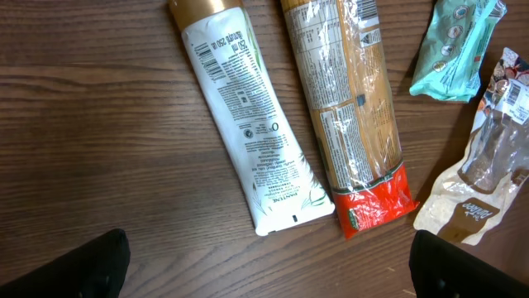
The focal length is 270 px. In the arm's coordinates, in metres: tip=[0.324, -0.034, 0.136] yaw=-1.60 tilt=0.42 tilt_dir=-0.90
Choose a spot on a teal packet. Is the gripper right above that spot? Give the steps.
Teal packet: pixel (465, 19)
Where the gripper would land: (208, 158)
Gap right in the picture ≈ 0.247 m
Gap up in the picture ≈ 0.130 m
Picture right, in the arm's axes = (cos(yaw), sin(yaw)) = (cos(-1.60), sin(-1.60)) = (-0.029, -1.000)
Picture up, in the arm's axes = (-sin(yaw), cos(yaw)) = (1.000, -0.029)
Move = gap right · picture right + gap up · picture up = 0.247 · (-0.029, -1.000) + 0.130 · (1.000, -0.029) = (0.123, -0.251) m
Target = tip + move = (0.324, -0.034) + (0.123, -0.251) = (0.447, -0.285) m
Length of the move = √(0.123² + (-0.251)²) = 0.280 m
Lined up (within 0.02 m)? 0.280 ≥ 0.02, so no
